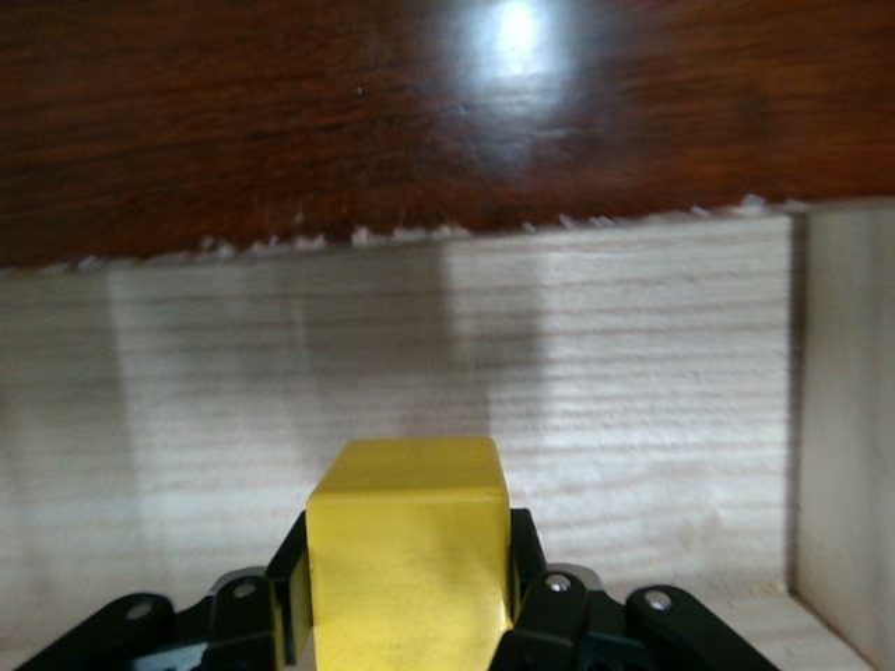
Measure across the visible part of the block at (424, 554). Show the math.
Real size ≈ 4.9 cm
Edges: (310, 557), (507, 553)
Size in pixels = √((507 − 310)² + (557 − 553)²) = 197 px
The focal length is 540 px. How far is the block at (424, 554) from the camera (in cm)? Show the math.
Depth = focal length × real size ÷ size in pixels = 540 × 4.9 ÷ 197 = 13.4 cm
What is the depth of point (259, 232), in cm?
15.8
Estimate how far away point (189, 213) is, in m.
0.158
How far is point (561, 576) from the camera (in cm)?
11.6
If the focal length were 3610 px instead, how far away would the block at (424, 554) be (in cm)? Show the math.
Depth = focal length × real size ÷ size in pixels = 3610 × 4.9 ÷ 197 = 89.8 cm
